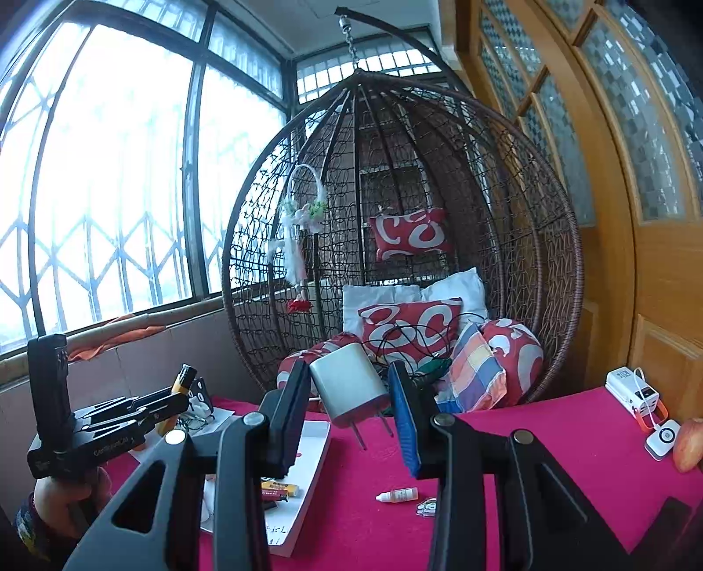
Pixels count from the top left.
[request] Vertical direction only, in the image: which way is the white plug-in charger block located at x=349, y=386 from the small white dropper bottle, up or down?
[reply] up
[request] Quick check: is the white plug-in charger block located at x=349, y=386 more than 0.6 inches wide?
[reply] yes
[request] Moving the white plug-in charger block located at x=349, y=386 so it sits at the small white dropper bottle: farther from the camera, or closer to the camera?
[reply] farther
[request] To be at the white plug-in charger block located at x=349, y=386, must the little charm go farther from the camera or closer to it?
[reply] closer
